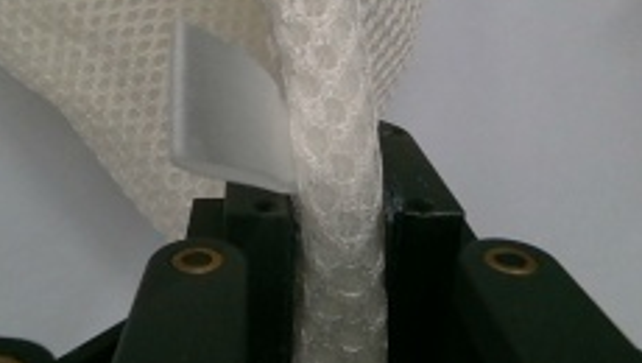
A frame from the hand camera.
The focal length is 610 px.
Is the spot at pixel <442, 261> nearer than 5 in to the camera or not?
yes
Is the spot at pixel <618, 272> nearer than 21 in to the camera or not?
yes
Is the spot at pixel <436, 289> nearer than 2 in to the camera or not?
no
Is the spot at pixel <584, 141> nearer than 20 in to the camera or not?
yes
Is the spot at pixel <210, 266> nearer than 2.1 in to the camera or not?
no
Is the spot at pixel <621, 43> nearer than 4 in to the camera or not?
no
